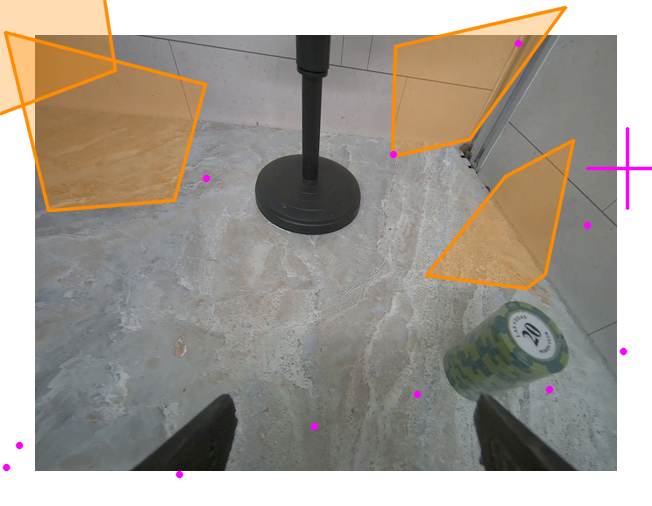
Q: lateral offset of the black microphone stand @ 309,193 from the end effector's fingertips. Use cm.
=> left by 4.5 cm
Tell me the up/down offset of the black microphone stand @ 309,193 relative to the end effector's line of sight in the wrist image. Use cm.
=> up by 3.7 cm
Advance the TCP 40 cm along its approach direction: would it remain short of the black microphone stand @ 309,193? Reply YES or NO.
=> NO
